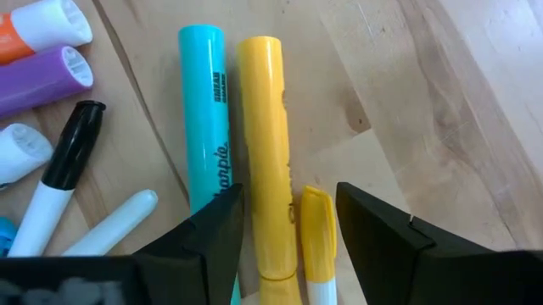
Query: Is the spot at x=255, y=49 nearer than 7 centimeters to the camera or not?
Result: No
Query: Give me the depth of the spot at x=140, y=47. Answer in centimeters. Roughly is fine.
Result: Approximately 12 centimeters
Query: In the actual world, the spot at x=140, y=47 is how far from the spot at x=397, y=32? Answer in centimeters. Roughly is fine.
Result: Approximately 11 centimeters
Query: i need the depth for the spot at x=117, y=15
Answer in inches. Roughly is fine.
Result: Approximately 5 inches
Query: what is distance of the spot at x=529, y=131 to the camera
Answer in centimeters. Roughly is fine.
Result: Approximately 12 centimeters
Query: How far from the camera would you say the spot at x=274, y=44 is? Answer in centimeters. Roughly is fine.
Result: Approximately 11 centimeters
